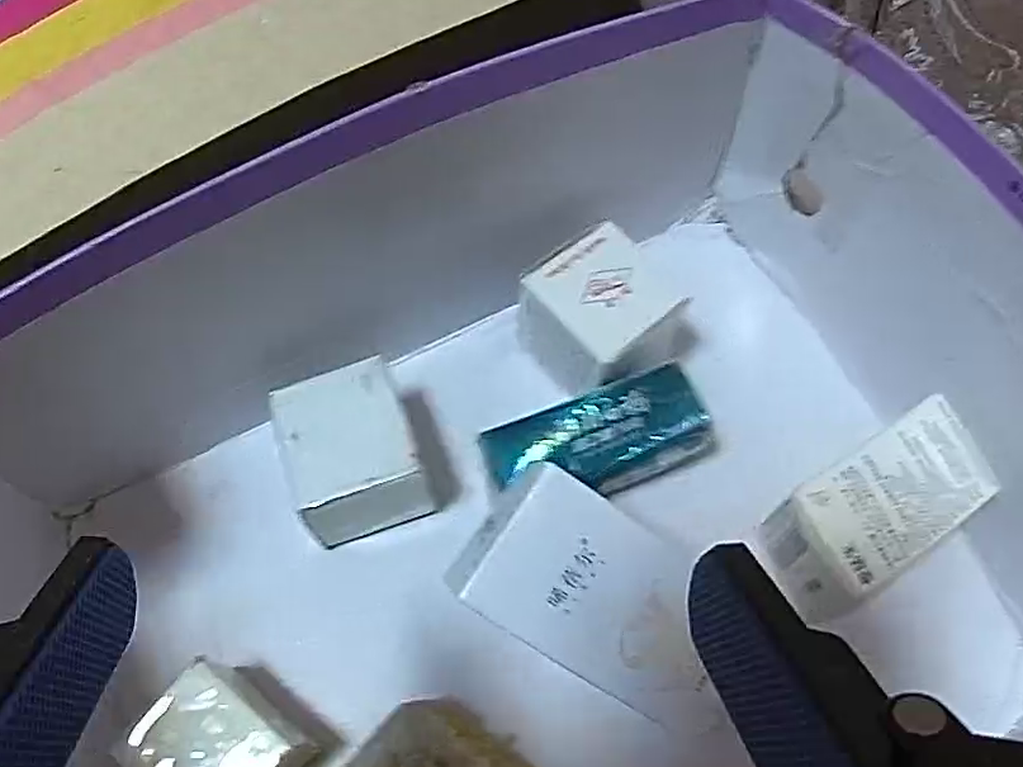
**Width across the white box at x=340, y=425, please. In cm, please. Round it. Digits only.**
4

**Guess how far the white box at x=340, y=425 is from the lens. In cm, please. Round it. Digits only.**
24

